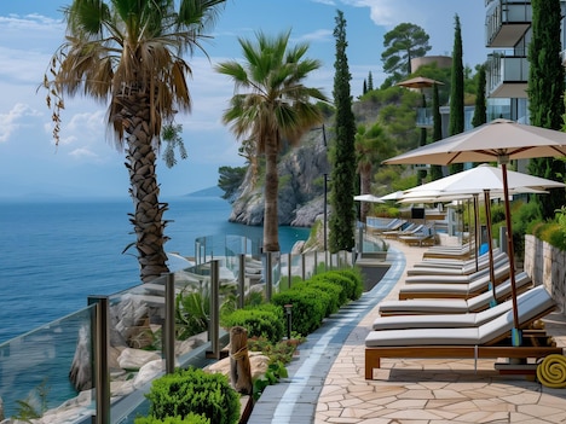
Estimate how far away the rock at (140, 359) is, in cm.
683.4
